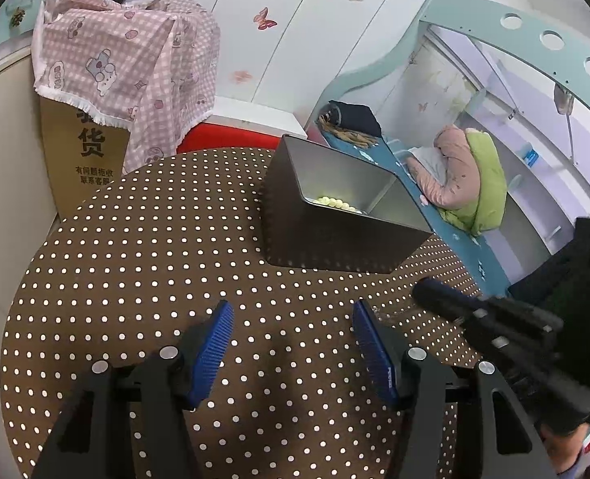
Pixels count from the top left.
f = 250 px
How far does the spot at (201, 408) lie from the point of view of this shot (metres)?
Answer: 0.111 metres, roughly.
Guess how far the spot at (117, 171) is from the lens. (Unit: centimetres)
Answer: 64.0 centimetres, roughly.
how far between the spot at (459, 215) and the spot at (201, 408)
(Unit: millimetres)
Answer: roughly 1550 millimetres
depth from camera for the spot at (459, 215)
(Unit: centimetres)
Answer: I'd say 125.1 centimetres.
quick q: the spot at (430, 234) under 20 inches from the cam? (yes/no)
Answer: yes
